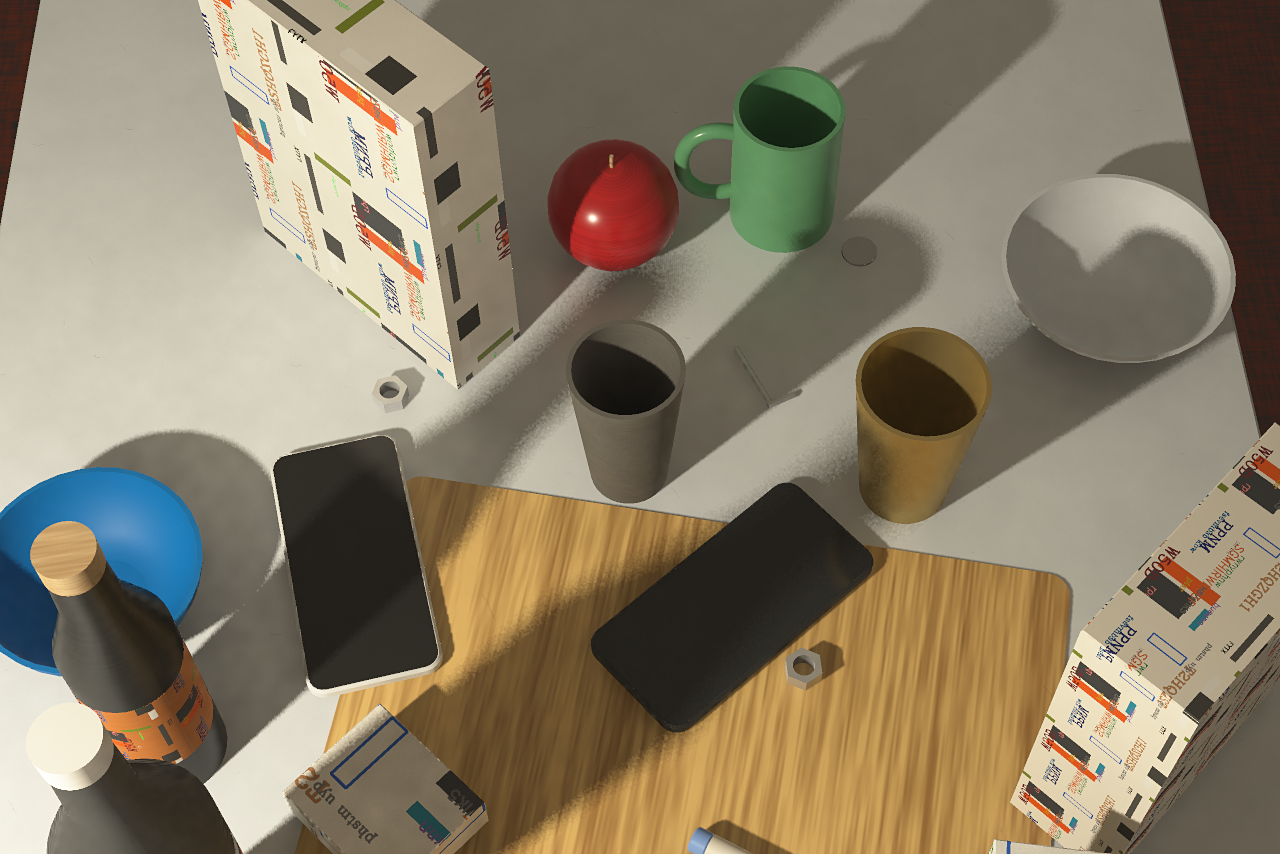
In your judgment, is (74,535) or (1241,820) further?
(1241,820)

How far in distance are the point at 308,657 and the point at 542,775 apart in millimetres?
150

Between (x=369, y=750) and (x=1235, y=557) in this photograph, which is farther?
(x=369, y=750)

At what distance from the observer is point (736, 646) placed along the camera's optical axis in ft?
3.611

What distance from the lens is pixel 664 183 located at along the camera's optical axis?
1207 millimetres

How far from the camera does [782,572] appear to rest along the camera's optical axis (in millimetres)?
1125

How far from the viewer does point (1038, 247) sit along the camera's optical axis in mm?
1240

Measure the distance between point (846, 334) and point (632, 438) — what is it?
20.4 cm

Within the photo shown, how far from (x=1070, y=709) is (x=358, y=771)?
0.376 metres

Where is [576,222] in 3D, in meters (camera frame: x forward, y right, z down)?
(1.199, -0.039, -0.126)

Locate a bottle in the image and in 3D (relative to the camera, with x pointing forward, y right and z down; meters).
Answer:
(126, 656), at (0.940, -0.247, 0.111)

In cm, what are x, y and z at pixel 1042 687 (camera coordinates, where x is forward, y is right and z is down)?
(109.4, 22.6, 14.6)

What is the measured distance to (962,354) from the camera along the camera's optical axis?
1.087 meters

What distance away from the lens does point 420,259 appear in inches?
43.53

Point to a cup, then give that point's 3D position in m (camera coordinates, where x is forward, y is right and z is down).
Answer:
(626, 385), at (1.140, -0.008, -0.024)

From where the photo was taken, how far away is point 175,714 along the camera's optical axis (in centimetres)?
99.8

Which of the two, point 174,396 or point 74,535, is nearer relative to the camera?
point 74,535

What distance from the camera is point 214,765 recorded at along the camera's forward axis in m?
1.070

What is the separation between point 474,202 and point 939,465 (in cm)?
29.6
